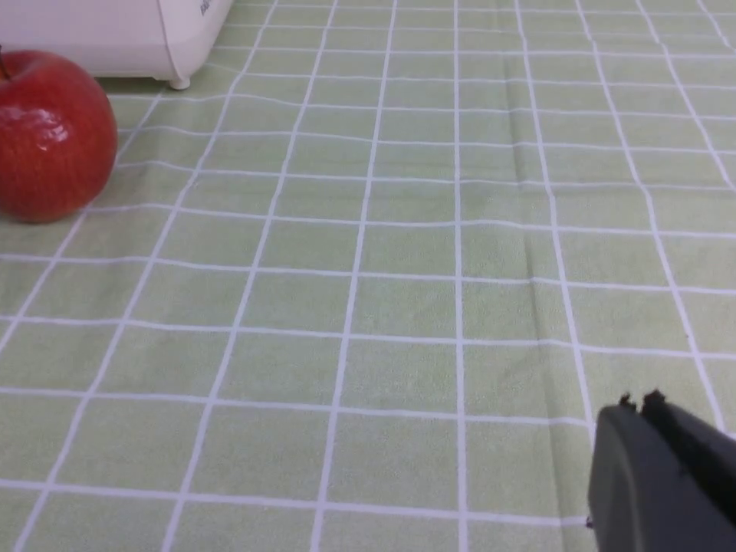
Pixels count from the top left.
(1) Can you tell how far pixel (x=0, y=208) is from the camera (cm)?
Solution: Roughly 33 cm from the viewpoint.
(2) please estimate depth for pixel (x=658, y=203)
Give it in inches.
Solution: 14 in.
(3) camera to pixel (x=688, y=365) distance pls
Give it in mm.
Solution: Approximately 276 mm.
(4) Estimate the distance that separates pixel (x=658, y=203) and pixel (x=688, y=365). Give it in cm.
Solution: I get 11 cm.
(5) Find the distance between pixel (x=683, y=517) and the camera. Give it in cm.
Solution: 8 cm, roughly.
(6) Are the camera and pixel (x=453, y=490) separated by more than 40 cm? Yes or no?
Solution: no
